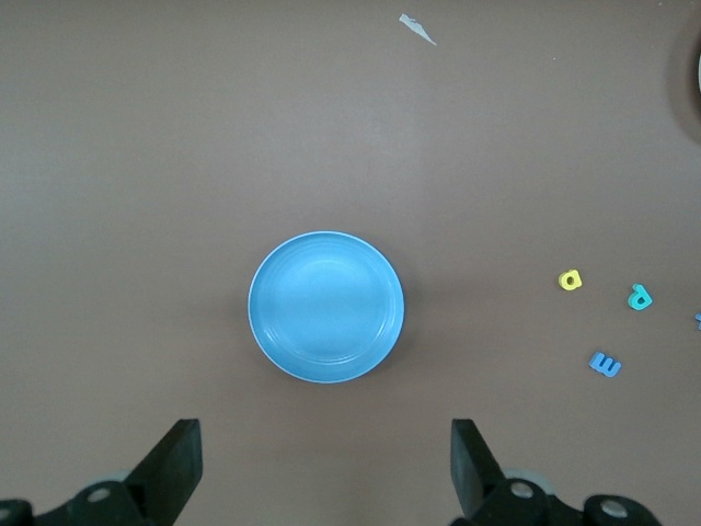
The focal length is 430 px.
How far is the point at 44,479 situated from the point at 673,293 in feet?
2.949

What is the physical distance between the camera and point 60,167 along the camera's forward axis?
0.534 meters

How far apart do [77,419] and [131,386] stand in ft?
0.305

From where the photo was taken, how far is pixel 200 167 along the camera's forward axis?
1.754ft

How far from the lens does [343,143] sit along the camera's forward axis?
1.741 feet

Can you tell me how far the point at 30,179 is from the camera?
536mm

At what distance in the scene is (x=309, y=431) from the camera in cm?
58.4

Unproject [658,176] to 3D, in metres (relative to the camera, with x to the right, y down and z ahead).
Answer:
(0.389, -0.116, 0.537)

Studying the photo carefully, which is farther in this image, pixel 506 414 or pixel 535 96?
pixel 506 414

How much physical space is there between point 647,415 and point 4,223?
2.946ft

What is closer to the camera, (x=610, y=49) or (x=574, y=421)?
(x=610, y=49)

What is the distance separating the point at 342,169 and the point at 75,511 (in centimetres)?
47.6

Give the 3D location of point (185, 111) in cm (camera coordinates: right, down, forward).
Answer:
(-21.0, -19.5, 52.5)

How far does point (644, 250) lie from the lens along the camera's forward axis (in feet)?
1.805

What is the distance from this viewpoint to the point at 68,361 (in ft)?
1.868

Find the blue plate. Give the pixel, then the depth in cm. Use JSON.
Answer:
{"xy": [325, 308], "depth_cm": 55.3}

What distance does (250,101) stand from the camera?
1.719 ft
